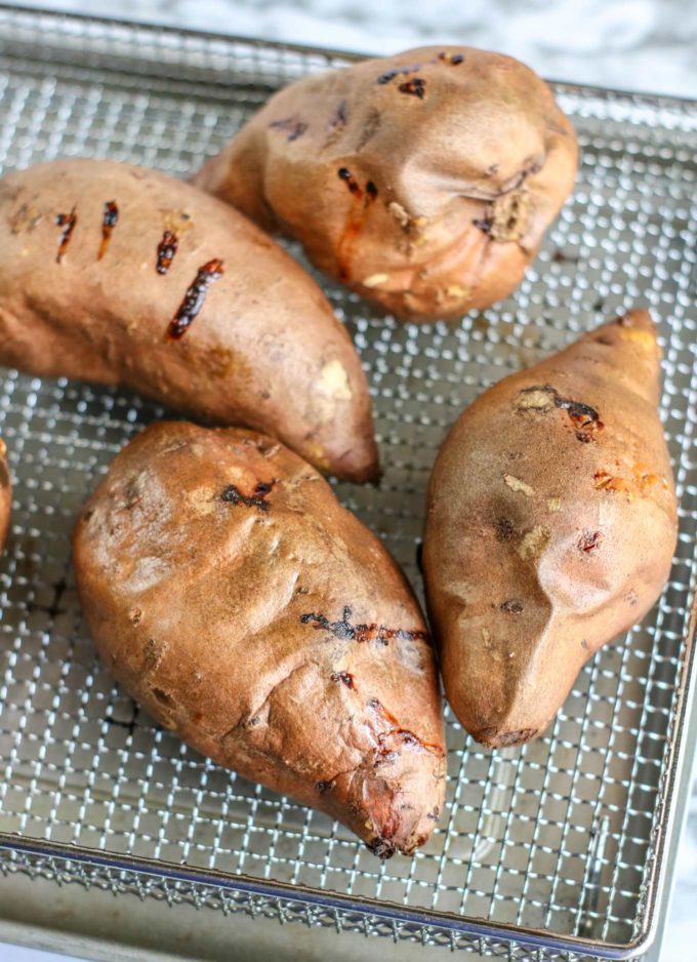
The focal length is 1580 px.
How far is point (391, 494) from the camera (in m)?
0.55
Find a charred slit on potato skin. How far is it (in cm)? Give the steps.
Position in the image: (360, 630)
Edge pixels: (300, 619), (425, 639)
Apparent size = √((425 − 300)² + (639 − 619)²) = 127 px
Physical size ≈ 3.7 cm
Distance = focal length × physical size / apparent size = 1580 × 3.7 / 127 = 46.0 cm
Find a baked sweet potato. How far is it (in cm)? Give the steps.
Position in the image: (549, 526)
Edge pixels: (479, 738), (620, 317)
Apparent size = √((620 − 479)² + (738 − 317)²) = 444 px
Physical size ≈ 13.0 cm
Distance = focal length × physical size / apparent size = 1580 × 13.0 / 444 = 46.3 cm
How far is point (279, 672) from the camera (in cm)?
45.2
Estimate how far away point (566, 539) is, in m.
0.46
